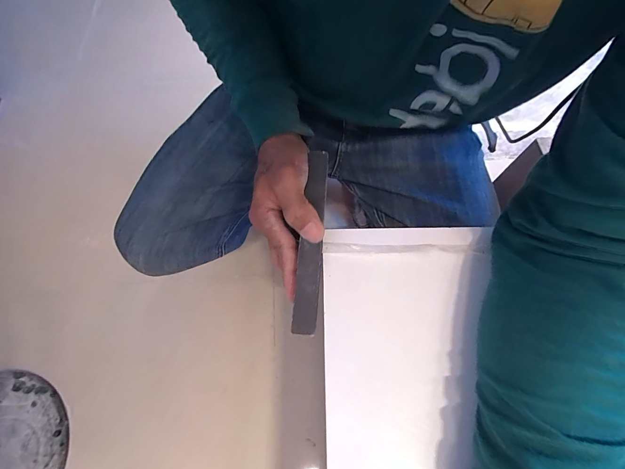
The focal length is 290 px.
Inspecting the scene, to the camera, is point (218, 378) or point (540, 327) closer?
point (540, 327)

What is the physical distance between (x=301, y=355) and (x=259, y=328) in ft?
0.319

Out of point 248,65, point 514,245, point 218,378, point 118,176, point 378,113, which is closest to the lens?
point 514,245

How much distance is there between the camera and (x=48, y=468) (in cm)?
47.5

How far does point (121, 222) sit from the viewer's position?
386 mm

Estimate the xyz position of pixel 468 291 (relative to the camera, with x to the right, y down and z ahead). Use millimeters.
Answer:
(137, 50, 253)

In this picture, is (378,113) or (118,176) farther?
(118,176)

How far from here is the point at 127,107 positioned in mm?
1264

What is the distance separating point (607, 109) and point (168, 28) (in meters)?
1.666

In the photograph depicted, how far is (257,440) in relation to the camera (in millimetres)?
489

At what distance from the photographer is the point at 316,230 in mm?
256

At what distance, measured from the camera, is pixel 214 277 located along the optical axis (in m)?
0.580

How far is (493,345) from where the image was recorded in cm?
20.3

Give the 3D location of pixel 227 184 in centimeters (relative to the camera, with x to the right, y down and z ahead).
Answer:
(-11.5, -6.7, 39.2)

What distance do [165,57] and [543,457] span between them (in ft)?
5.708

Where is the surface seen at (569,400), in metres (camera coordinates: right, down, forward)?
(0.144, 0.093, 0.162)

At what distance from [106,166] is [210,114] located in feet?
3.476

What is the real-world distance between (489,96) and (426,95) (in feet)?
0.189

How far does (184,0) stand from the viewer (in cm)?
29.6

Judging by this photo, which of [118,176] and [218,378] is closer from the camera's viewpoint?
[218,378]

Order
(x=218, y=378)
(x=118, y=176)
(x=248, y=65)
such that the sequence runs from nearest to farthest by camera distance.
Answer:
(x=248, y=65), (x=218, y=378), (x=118, y=176)

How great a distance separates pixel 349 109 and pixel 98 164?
1199mm

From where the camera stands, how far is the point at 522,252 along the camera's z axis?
215 mm
